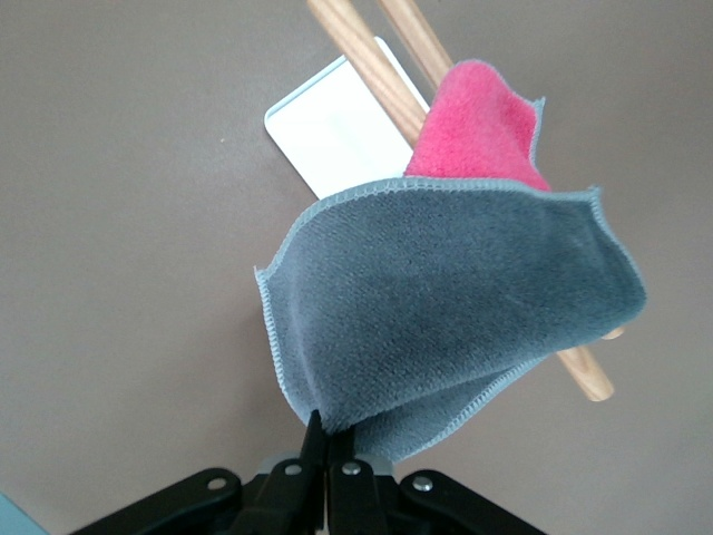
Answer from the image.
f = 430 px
**Question:** What is the distance between the camera and the towel seen at (x=458, y=302) in cm?
**Answer:** 14.5

**Question:** What is the distance between the camera and the rack seen at (x=334, y=123) in cm?
**Answer:** 30.2

**Question:** What is the distance between the camera and point (x=595, y=473) in cm?
**Answer:** 37.8

**Question:** What is the distance between the camera and point (x=194, y=173) in cm?
**Answer:** 29.1

**Question:** What is the distance between the camera and point (x=563, y=314) in cm?
**Answer:** 14.6

**Question:** What is the distance between the camera and point (x=378, y=322) in cm?
**Answer:** 14.2

**Question:** Could you estimate how far point (x=222, y=329) is from the camera in cm?
**Answer:** 30.3

**Question:** please estimate depth for point (x=577, y=323)
In cm, please.
**Answer:** 14.6

